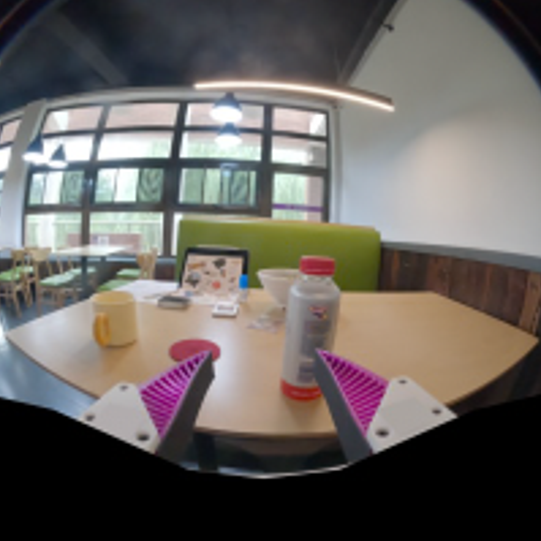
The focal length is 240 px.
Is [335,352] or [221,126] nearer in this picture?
[335,352]

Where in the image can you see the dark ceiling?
[205, 20]

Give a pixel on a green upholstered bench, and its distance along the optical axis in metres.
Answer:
(341, 246), 1.433 metres

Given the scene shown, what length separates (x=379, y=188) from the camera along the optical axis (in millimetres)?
1703

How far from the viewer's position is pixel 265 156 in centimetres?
292.4

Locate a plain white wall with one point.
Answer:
[477, 150]

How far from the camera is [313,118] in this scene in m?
2.91

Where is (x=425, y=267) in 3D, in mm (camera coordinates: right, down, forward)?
(755, -7, 977)

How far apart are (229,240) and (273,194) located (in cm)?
184.9

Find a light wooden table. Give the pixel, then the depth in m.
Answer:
[368, 341], 0.443 m

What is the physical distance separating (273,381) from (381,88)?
218.0 cm

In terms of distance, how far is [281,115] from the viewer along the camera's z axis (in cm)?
282.2

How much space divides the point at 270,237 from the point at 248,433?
1.28 metres

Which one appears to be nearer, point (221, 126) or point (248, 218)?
point (248, 218)

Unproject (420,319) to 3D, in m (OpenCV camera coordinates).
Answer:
(0.425, 0.142, 0.566)

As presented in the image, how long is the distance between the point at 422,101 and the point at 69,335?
72.67 inches

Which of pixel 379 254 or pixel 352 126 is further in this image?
pixel 352 126

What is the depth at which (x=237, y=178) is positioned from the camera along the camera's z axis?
9.719 feet

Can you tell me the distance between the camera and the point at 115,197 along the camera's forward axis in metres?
2.59

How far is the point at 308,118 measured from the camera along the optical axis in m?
2.89

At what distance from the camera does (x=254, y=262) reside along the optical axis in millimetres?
1435
